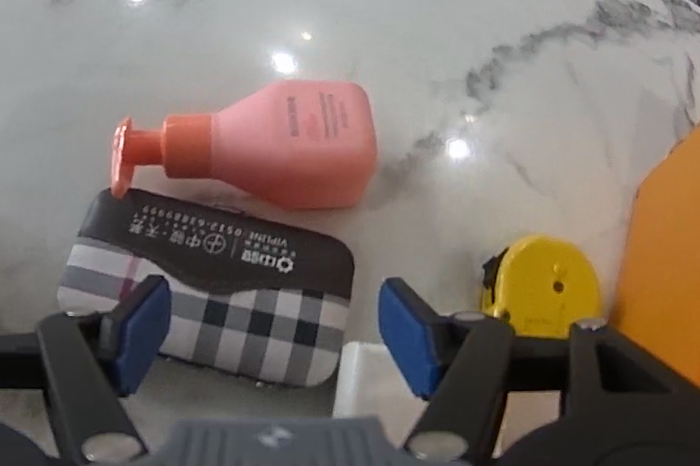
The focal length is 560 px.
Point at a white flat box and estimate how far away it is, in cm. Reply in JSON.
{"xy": [358, 381], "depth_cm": 17.5}
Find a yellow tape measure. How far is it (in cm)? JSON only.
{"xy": [543, 280], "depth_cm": 20.7}
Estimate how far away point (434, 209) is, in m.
0.244
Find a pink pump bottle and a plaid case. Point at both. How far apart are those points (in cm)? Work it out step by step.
Pink pump bottle: at (284, 146), depth ≈ 20.6 cm
Plaid case: at (209, 303), depth ≈ 19.2 cm
Difference in the image plane ≈ 6.2 cm
Depth difference = 20.6 - 19.2 = 1.4 cm
Total distance = √(difference in the image plane² + depth difference²) = √(6.2² + 1.4²) = 6.4 cm
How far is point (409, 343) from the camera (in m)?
0.108
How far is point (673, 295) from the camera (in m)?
0.172
